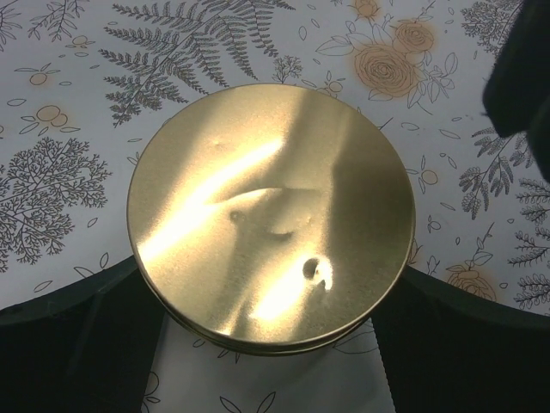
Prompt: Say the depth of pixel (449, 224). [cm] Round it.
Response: About 17 cm.

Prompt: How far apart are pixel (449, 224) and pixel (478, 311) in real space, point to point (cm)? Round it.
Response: About 11 cm.

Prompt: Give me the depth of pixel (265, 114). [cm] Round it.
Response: About 11 cm.

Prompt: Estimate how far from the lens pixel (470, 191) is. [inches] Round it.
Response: About 7 in.

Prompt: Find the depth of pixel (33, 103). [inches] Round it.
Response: About 7 in.

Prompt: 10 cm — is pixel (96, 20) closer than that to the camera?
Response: No.

